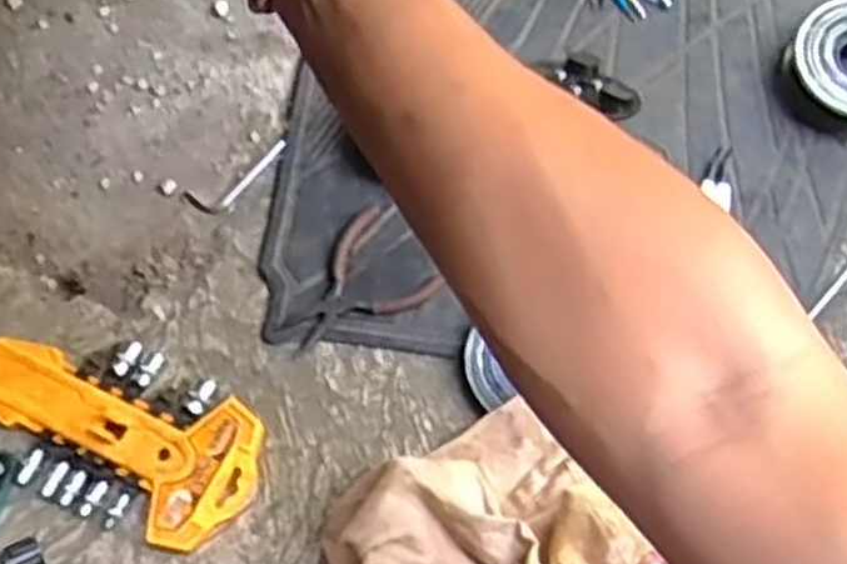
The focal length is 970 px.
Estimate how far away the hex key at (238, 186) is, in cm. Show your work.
Endpoints: (183, 199), (287, 141)
Physical span ≈ 9.5 cm
Span in the image = √((287 − 183)² + (199 − 141)²) = 119 px
Distance = focal length × physical span / span in the image = 970 × 9.5 / 119 = 77.4 cm
